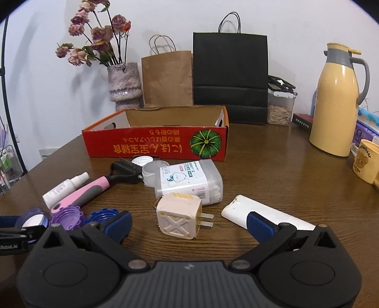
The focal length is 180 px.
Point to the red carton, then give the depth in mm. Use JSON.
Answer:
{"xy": [156, 142], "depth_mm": 335}

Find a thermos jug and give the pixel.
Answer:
[336,99]

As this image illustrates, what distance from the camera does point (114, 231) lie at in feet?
0.326

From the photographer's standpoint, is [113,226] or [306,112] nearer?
[113,226]

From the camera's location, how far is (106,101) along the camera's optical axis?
2.385 ft

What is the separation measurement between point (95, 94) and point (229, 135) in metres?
0.683

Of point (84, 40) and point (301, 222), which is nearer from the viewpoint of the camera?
point (301, 222)

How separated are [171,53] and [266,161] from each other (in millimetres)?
512

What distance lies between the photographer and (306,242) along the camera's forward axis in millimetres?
64

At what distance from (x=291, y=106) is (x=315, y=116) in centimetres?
16.1

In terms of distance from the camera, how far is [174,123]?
54.2 cm

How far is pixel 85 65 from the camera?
639 millimetres

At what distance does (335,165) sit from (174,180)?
0.376 m

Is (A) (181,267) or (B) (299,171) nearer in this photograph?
(A) (181,267)

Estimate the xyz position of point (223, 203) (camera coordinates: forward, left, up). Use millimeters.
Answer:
(237, -45, -44)

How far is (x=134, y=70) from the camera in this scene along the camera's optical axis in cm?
56.5

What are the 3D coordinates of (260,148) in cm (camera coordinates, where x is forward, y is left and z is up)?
(39.7, -17.0, 5.6)

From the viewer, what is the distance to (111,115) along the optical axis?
0.464 m

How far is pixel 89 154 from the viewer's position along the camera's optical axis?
1.248 ft
